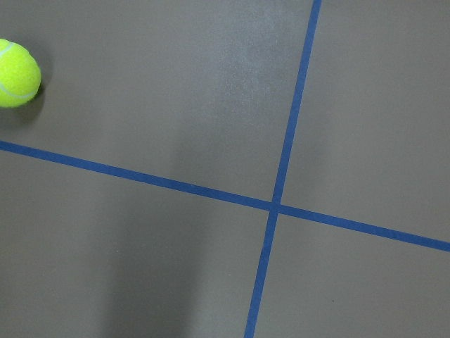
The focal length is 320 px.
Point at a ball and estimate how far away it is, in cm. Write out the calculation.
Location: (19, 70)
Edge pixels: (20, 46), (20, 105)
Apparent size = 105 − 46 = 59 px
Actual size ≈ 5.9 cm
Distance from the camera = focal length × actual size / apparent size = 320 × 5.9 / 59 = 32.0 cm
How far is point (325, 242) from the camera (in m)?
0.36
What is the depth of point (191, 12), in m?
0.40
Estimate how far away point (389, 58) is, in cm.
39.5
